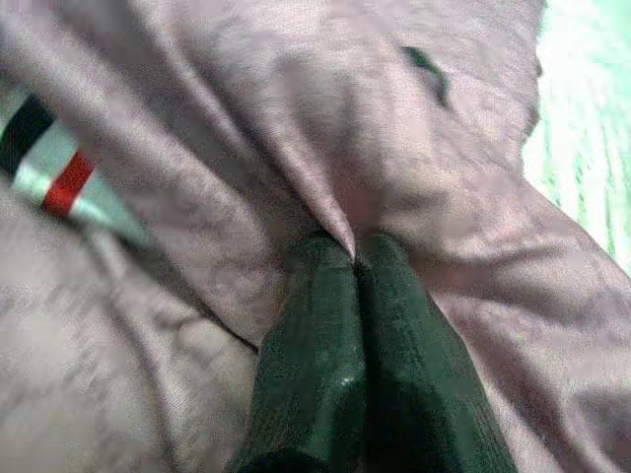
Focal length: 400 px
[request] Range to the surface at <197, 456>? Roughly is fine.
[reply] 0.08 m
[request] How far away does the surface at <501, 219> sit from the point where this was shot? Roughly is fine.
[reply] 0.10 m
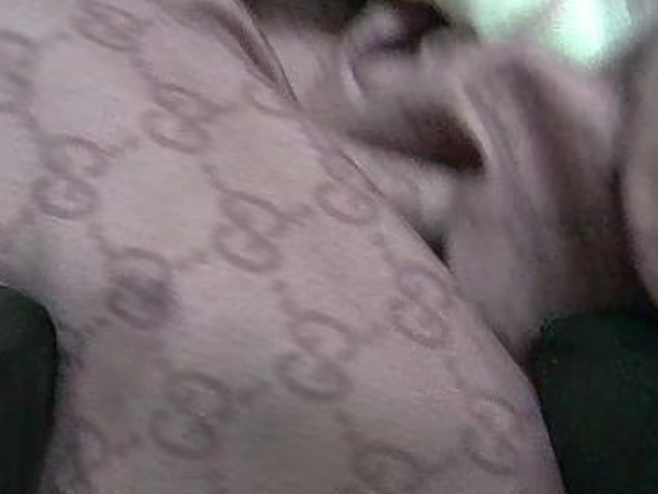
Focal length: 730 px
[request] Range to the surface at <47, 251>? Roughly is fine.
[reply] 0.09 m
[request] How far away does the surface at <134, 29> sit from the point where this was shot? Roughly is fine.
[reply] 0.10 m
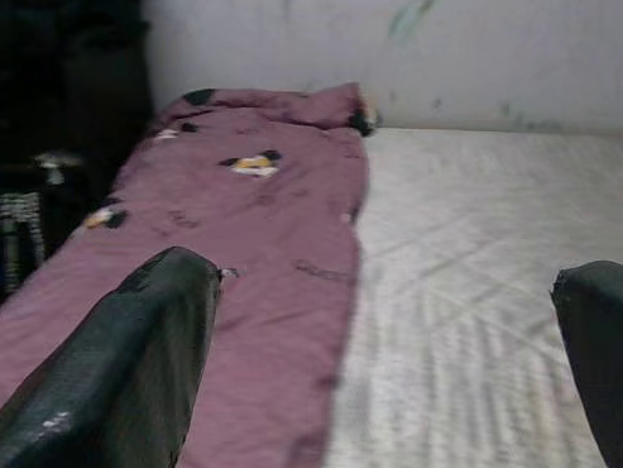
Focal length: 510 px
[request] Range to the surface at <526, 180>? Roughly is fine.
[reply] 1.07 m
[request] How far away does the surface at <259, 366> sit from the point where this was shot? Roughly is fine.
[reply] 0.61 m
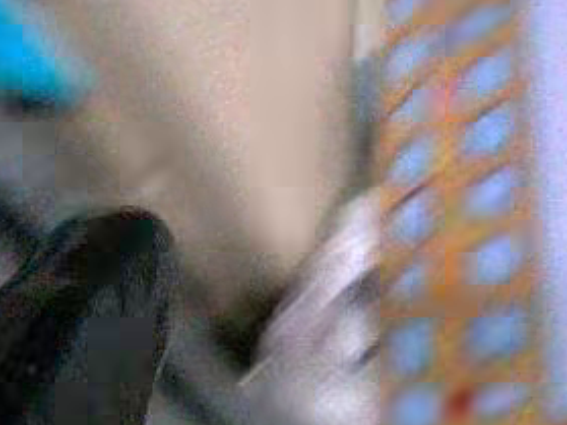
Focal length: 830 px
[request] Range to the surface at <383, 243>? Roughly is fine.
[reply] 0.48 m
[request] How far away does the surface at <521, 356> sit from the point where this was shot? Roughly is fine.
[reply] 0.40 m
